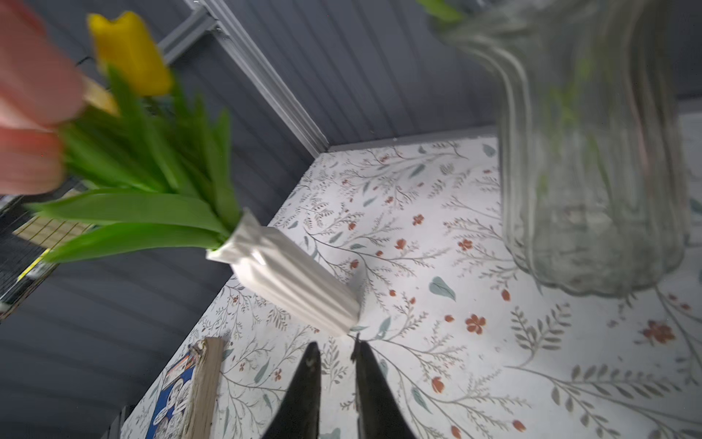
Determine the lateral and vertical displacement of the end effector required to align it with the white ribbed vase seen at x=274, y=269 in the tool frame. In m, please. You'd move 0.061 m to the left and 0.052 m down.
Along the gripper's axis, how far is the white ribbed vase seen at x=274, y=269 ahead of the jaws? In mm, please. 116 mm along the approach axis.
